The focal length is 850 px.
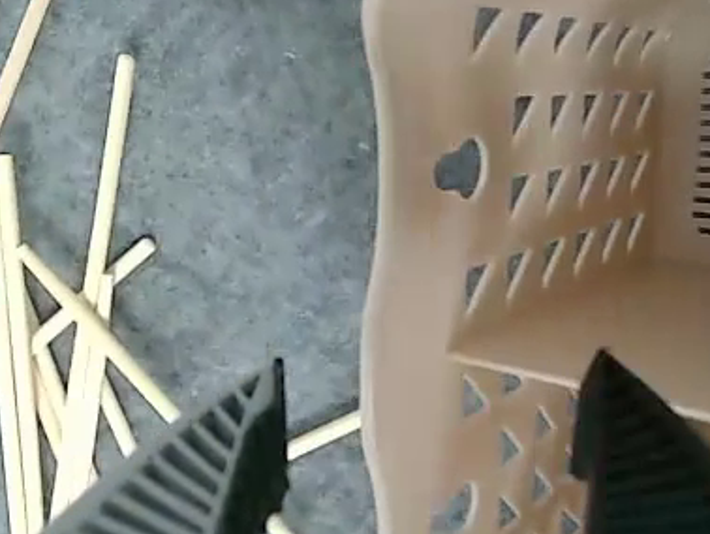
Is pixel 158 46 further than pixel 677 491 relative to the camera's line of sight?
Yes

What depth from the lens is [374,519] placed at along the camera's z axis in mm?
296

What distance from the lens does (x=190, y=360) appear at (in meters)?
0.30

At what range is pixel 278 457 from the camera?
4.77 inches

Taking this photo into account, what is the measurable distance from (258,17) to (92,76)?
6.5cm

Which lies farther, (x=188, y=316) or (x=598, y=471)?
(x=188, y=316)

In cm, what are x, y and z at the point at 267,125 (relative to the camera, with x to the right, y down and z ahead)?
(-3.0, -4.9, 29.3)

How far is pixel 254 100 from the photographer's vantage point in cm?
29.4

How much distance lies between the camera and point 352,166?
288mm

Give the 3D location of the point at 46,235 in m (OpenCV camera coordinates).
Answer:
(-0.114, -0.011, 0.314)

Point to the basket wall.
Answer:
[408,78]

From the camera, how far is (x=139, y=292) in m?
0.31

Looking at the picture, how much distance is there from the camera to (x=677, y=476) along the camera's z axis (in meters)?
0.10

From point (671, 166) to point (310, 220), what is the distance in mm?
119

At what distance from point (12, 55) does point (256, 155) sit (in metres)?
0.10

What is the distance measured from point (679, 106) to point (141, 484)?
21.6 cm

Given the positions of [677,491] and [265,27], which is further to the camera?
[265,27]

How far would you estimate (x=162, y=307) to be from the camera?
0.31 meters
